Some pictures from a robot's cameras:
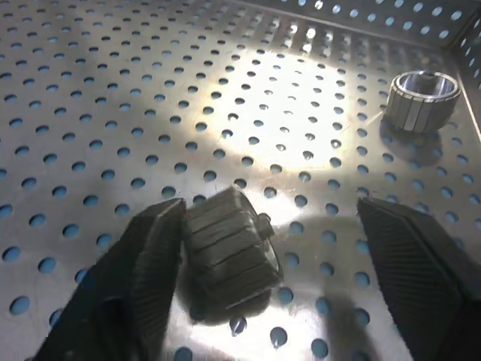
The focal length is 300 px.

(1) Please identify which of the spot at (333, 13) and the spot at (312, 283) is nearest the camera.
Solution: spot at (312, 283)
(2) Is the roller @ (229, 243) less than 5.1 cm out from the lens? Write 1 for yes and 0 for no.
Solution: 0
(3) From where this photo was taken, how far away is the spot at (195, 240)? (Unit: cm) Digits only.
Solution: 9.9
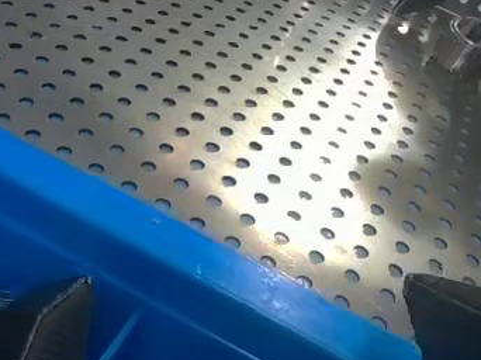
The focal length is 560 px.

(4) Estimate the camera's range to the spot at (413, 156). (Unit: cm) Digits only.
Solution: 28.6
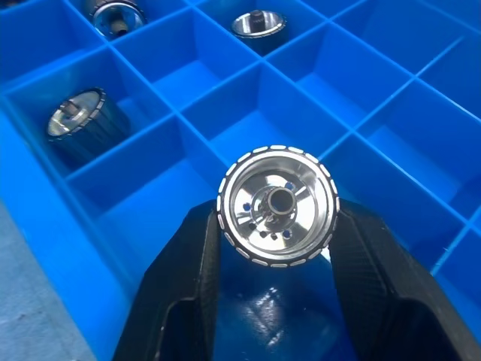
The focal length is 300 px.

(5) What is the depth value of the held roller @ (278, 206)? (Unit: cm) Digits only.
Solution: 9.5
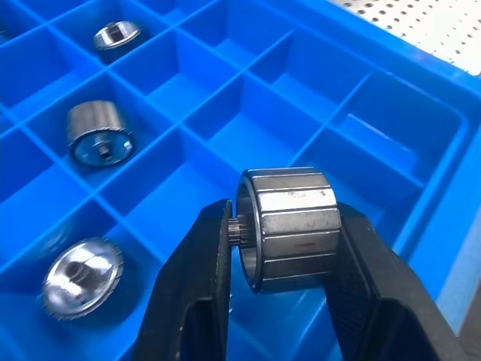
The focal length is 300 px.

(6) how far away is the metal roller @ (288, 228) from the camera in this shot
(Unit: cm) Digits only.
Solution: 7.4
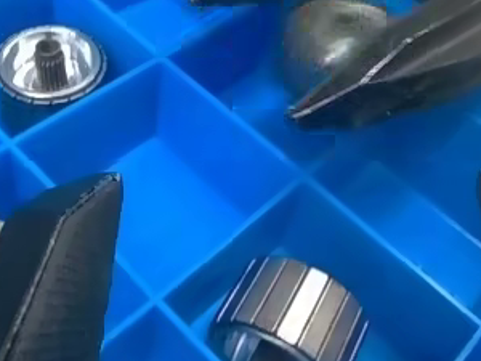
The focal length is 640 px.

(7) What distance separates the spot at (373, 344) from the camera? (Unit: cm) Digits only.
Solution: 17.7
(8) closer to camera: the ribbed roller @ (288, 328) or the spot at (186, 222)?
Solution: ribbed roller @ (288, 328)
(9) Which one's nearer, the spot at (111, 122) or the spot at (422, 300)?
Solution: spot at (422, 300)
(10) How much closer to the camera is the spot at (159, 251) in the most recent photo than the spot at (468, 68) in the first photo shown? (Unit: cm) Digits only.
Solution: 2.9
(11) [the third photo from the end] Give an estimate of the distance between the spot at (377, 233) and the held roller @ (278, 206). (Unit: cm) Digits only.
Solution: 3.1
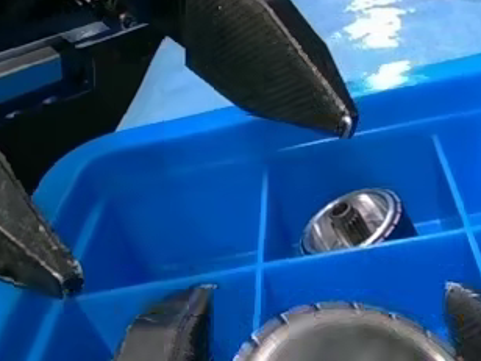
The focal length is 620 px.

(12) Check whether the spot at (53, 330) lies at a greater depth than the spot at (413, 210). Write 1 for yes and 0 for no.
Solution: 0
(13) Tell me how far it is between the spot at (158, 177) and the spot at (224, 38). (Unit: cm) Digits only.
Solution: 6.9
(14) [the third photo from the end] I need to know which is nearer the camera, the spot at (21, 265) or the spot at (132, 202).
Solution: spot at (21, 265)
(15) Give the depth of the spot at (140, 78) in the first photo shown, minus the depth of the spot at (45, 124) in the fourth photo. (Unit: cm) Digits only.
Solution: 3.0
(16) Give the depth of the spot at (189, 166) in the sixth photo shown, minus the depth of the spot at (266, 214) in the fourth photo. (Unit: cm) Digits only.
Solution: 11.5
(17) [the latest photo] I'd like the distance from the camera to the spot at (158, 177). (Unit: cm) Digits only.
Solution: 19.3
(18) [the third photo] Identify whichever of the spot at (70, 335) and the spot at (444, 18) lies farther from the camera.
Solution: spot at (444, 18)
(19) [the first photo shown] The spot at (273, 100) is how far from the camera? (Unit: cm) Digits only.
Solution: 18.3
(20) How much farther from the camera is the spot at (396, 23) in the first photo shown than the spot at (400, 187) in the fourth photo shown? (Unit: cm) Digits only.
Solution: 9.4
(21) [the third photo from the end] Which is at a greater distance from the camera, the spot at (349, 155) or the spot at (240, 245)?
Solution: spot at (349, 155)
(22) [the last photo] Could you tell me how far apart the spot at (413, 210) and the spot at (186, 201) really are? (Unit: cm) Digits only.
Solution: 7.1
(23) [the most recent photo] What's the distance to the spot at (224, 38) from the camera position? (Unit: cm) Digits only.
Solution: 13.5
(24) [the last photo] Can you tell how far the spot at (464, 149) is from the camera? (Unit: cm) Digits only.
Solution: 18.2
